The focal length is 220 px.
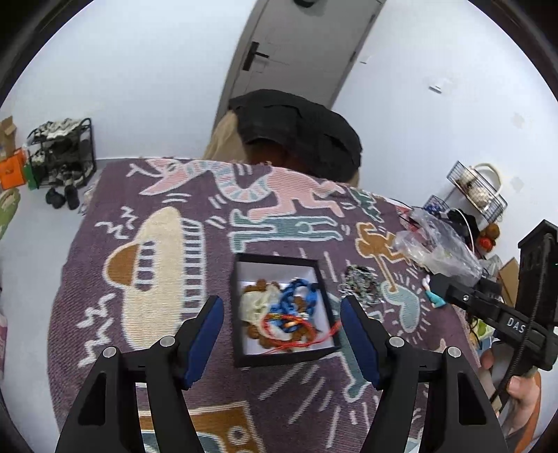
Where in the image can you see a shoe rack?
(63, 153)

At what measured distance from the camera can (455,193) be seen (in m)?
0.716

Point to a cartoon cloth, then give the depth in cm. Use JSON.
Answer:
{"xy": [167, 251], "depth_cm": 26.2}

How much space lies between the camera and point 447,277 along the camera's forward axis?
0.145 m

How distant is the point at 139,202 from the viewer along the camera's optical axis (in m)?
0.296

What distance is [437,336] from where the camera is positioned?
0.319m

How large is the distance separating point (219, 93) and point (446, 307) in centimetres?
167.7

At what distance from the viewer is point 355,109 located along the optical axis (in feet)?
4.156

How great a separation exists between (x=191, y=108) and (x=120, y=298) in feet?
4.970

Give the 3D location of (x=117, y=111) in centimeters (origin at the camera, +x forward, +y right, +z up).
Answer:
(98.1, -116.8, 93.5)

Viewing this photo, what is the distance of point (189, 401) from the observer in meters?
0.155

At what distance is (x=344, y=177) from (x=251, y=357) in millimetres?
636

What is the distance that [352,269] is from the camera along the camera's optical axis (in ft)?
1.193

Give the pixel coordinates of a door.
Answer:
(300,45)

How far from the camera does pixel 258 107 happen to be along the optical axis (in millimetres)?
536

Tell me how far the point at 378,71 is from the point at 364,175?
787 millimetres

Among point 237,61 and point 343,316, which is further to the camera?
point 237,61

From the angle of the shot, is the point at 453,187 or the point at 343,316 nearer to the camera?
the point at 343,316

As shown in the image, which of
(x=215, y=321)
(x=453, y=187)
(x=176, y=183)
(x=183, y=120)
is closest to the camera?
(x=215, y=321)

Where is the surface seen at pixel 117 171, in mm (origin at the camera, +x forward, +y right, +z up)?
(303, -308, 133)
